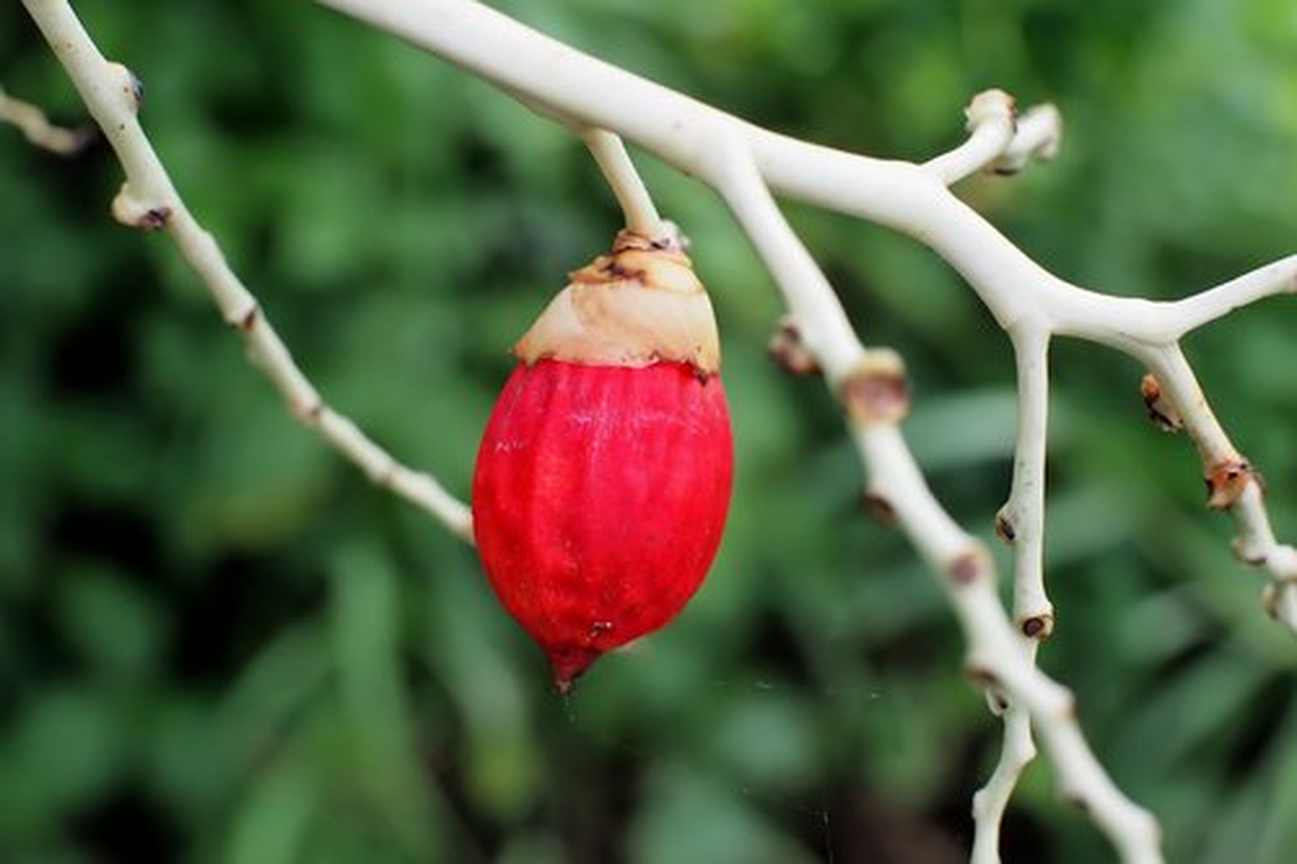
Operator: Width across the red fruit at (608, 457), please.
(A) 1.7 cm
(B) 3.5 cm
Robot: A
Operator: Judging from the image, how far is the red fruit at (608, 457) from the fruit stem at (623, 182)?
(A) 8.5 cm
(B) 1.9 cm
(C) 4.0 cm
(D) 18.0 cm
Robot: B
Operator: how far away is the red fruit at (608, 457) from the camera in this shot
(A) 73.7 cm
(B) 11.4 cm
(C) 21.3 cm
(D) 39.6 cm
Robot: C
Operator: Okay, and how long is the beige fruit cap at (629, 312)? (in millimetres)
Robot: 14 mm
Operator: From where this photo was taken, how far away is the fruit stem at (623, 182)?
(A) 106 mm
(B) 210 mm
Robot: B
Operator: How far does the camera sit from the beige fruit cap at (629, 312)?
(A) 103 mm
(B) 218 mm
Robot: B
